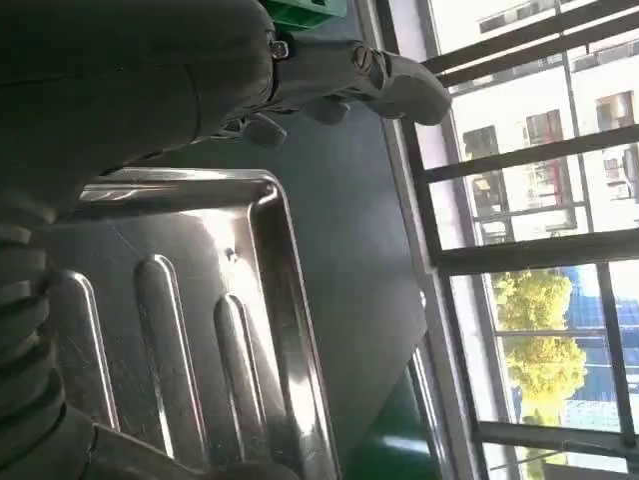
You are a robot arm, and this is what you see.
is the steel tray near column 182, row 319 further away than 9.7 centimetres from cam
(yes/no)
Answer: yes
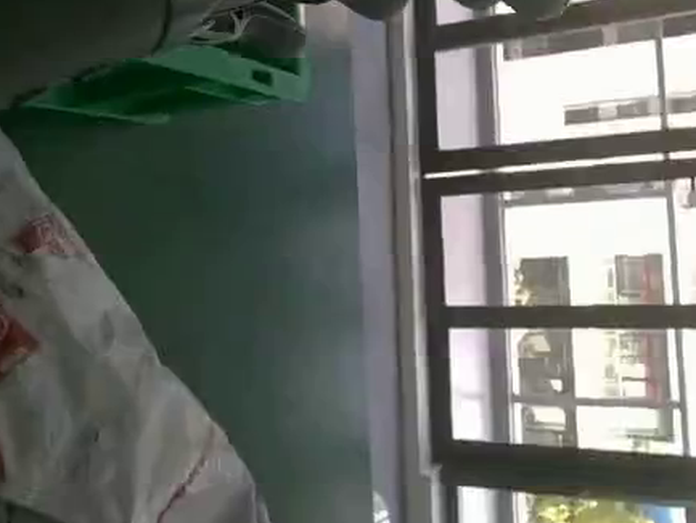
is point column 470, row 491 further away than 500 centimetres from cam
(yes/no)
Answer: no
